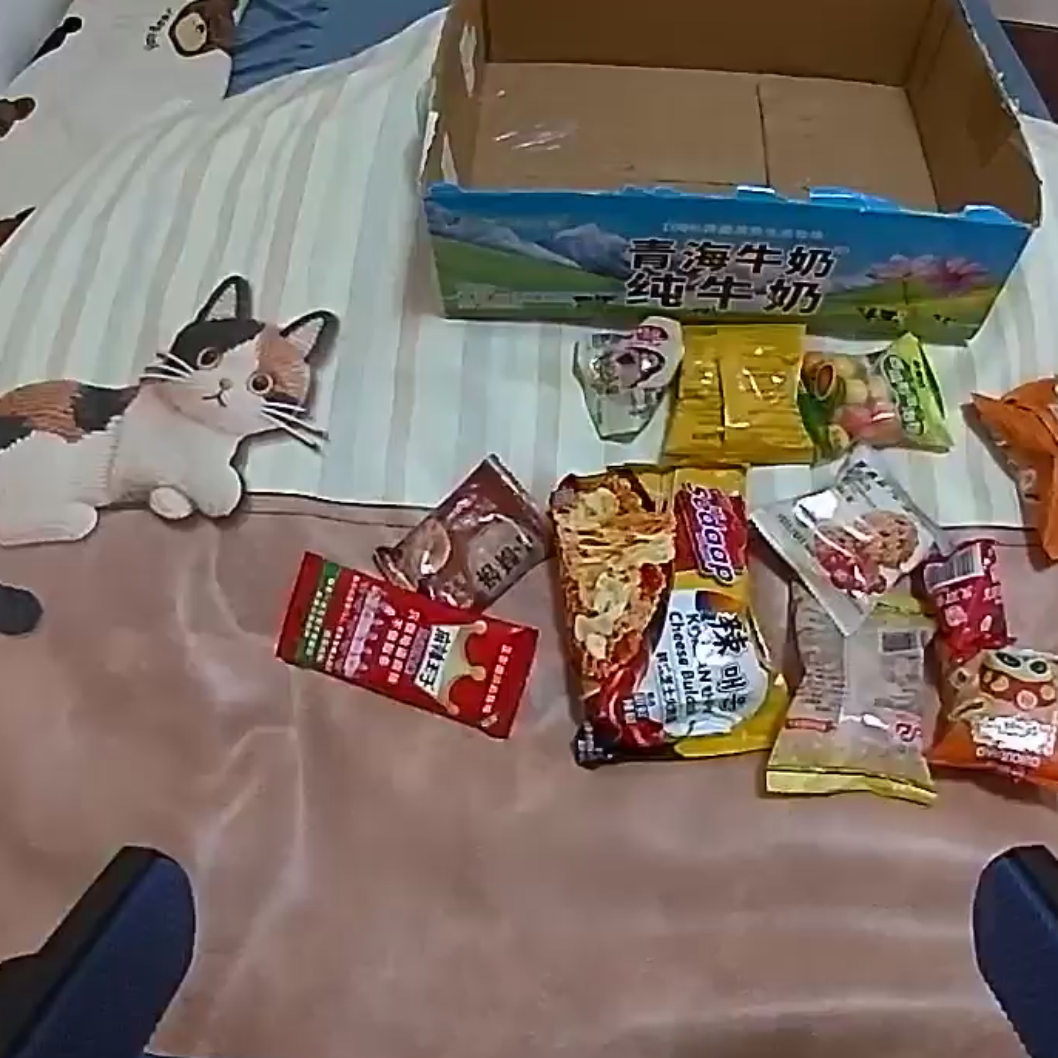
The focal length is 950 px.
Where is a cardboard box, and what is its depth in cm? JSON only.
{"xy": [730, 267], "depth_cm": 53.0}
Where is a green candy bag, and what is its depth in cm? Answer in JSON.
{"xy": [875, 397], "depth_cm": 56.2}
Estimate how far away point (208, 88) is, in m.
1.243
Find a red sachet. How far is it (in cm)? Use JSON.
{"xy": [407, 643], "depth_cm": 53.6}
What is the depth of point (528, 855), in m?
0.492
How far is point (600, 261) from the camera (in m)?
0.530
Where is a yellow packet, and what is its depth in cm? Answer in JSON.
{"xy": [737, 397], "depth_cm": 55.5}
